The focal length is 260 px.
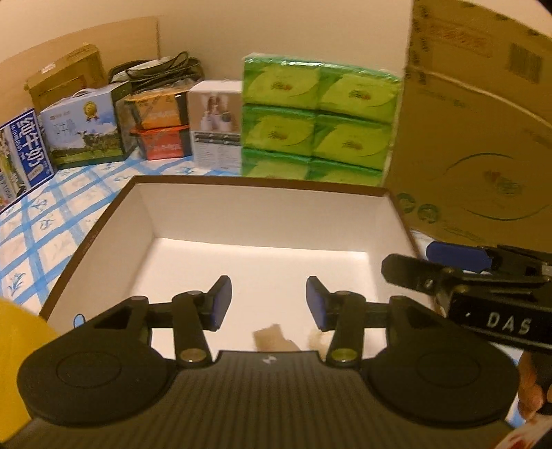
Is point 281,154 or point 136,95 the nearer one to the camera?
point 281,154

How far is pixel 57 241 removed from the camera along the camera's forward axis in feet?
1.200

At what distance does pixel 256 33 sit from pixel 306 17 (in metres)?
0.256

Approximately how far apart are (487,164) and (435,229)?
15.4 centimetres

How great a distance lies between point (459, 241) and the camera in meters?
0.361

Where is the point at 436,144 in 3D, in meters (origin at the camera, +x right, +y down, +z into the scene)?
(0.252, -0.112, 0.319)

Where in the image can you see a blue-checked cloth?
(41, 235)

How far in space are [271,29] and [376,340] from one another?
113.4 centimetres

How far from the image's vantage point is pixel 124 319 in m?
0.079

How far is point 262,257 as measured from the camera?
363 millimetres

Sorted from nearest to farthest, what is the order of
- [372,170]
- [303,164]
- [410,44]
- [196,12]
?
[410,44], [372,170], [303,164], [196,12]

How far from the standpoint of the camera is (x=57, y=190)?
1.641 feet

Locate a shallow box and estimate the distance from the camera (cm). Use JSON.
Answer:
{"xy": [104, 225], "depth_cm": 25.1}

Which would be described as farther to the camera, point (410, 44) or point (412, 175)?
point (412, 175)

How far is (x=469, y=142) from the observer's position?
0.278 m

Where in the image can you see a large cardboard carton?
(483, 121)

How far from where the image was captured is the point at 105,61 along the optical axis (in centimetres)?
105.4

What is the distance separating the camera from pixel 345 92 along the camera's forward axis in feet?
1.186

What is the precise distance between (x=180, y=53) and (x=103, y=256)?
1303 mm

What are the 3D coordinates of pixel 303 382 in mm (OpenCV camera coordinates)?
(8, 37, 49)
